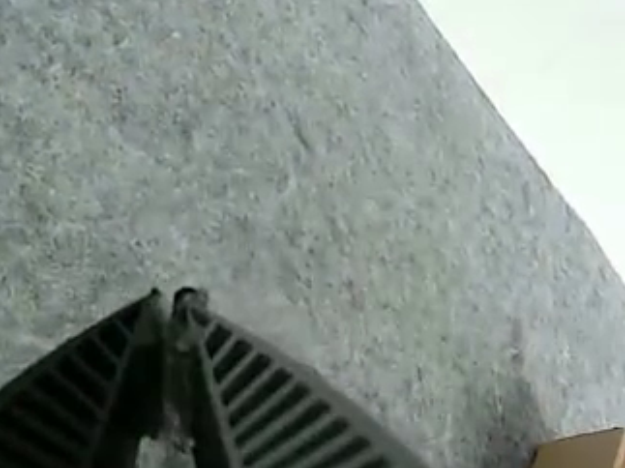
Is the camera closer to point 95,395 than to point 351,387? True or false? True
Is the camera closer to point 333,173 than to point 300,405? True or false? False
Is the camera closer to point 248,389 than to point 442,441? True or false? True
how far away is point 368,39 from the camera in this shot Around 416 millimeters
